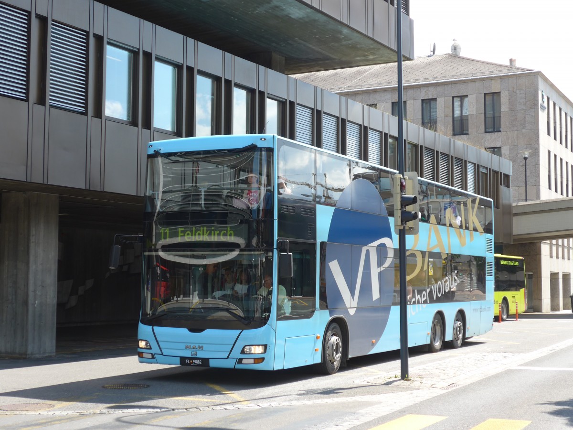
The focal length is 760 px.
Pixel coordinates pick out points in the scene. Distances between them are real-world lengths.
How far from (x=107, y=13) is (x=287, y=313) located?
32.0 ft

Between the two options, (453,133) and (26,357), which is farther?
(453,133)

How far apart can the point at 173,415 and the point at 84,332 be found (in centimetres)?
1899

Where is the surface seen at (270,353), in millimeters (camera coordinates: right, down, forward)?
(-238, 2122, 11609)

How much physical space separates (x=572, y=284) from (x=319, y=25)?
4630 cm

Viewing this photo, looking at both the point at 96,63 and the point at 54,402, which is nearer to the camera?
the point at 54,402

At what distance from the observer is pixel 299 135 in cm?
2522

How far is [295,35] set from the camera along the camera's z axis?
84.0ft

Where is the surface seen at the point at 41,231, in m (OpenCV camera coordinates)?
(-5.70, 0.37, 17.58)

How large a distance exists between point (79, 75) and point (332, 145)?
38.3 feet

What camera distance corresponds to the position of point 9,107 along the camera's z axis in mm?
15633

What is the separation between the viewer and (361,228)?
14805 millimetres

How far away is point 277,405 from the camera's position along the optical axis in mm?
10195

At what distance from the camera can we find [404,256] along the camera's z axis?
13.0 m

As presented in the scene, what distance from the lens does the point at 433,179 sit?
119 feet

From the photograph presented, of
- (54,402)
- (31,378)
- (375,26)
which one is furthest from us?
(375,26)

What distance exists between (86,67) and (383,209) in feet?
25.1

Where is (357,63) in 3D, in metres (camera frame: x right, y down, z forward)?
(2.80, -5.95, 29.69)

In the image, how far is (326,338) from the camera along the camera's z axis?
1335cm

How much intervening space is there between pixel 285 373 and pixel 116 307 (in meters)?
20.6

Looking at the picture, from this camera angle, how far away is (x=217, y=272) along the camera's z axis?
38.7 feet

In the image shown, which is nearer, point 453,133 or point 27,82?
point 27,82

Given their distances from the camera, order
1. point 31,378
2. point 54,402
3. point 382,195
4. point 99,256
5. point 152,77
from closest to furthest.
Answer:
point 54,402 < point 31,378 < point 382,195 < point 152,77 < point 99,256
